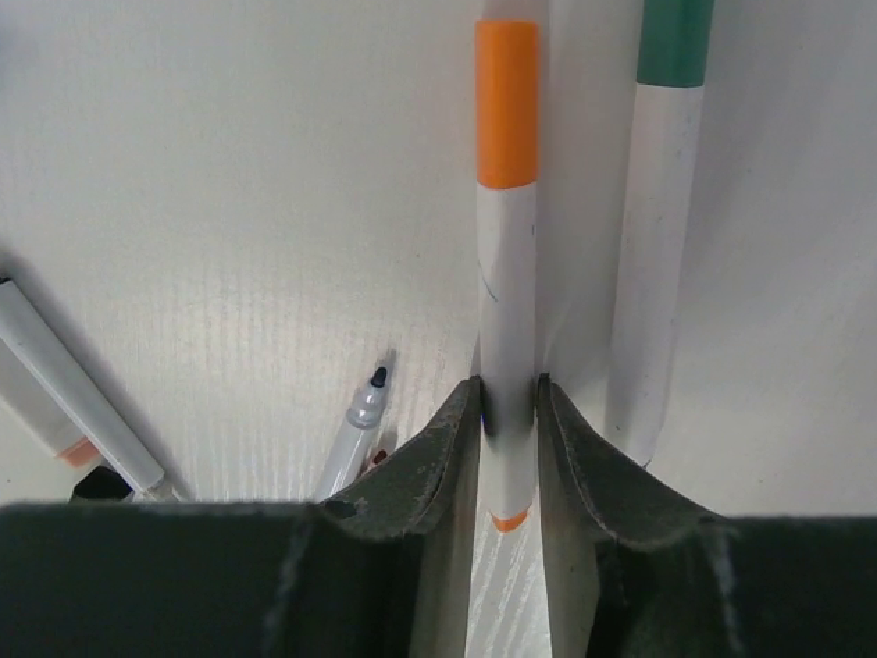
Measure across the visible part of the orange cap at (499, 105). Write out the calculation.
True span ~ 1.1 cm
Endpoints: (477, 105), (537, 105)
Apparent span = 537 - 477 = 60 px
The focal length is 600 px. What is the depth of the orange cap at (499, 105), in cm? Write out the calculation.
Distance from the camera = focal length * true span / apparent span = 600 * 1.1 / 60 = 11.0 cm
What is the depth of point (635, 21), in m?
0.113
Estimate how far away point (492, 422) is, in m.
0.146
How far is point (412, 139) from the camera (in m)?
0.128
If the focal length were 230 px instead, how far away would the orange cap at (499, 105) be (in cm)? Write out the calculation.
Distance from the camera = focal length * true span / apparent span = 230 * 1.1 / 60 = 4.2 cm
